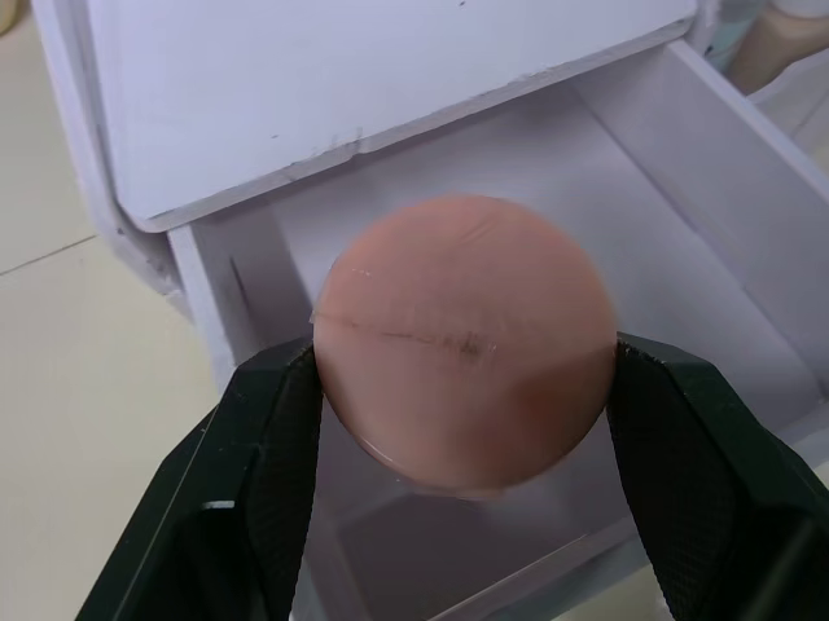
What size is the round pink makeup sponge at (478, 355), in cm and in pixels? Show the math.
True size ≈ 5.6 cm
Edges: (368, 227), (564, 455)
Size in pixels = √((564 − 368)² + (455 − 227)²) = 301 px
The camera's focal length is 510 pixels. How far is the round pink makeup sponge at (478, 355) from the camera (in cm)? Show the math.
Distance from the camera = focal length × true size / size in pixels = 510 × 5.6 / 301 = 9.5 cm
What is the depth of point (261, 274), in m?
0.15
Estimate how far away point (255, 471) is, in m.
0.06
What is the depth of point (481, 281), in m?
0.10
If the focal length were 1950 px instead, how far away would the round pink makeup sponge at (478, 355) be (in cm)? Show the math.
Distance from the camera = focal length × true size / size in pixels = 1950 × 5.6 / 301 = 36.3 cm
